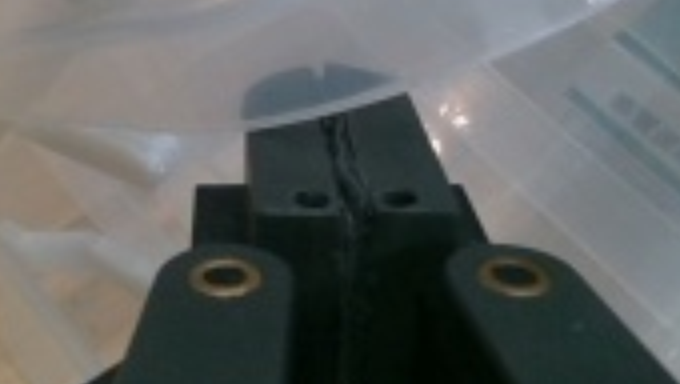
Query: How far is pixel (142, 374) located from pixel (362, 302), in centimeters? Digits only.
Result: 2.8
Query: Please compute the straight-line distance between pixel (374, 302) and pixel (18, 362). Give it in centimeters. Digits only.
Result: 23.3
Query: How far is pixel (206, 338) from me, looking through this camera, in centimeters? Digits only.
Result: 6.6
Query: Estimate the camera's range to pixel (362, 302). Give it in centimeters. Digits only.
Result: 8.5
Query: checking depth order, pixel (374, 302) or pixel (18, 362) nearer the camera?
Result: pixel (374, 302)
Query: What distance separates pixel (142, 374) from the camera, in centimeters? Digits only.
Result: 6.2
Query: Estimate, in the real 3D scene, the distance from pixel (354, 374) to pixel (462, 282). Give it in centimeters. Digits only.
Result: 1.8
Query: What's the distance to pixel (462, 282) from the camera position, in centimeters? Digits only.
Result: 7.5
